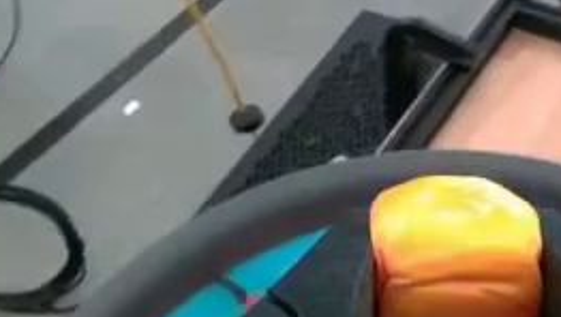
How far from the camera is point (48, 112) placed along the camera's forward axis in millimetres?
1891

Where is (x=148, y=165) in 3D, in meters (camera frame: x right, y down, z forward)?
(-0.304, 0.014, 1.719)

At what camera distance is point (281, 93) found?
1.79m

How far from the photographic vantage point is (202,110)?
180.9cm

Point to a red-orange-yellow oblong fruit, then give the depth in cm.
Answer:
(450, 266), 8.7 cm

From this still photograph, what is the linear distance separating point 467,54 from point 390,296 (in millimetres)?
451

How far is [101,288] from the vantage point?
182mm

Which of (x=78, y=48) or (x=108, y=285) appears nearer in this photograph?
(x=108, y=285)

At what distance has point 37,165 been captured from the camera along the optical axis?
5.834 feet

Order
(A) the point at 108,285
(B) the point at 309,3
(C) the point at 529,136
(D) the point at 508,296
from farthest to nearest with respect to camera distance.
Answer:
(B) the point at 309,3, (C) the point at 529,136, (A) the point at 108,285, (D) the point at 508,296

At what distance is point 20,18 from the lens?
7.143 feet

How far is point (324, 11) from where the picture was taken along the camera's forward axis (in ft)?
6.49

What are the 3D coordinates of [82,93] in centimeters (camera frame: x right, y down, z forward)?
(-51.2, -17.7, 192.1)

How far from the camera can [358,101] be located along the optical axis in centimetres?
90.4

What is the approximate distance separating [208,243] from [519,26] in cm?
43.9

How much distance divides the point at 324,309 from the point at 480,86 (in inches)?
18.69

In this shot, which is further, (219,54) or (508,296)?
(219,54)
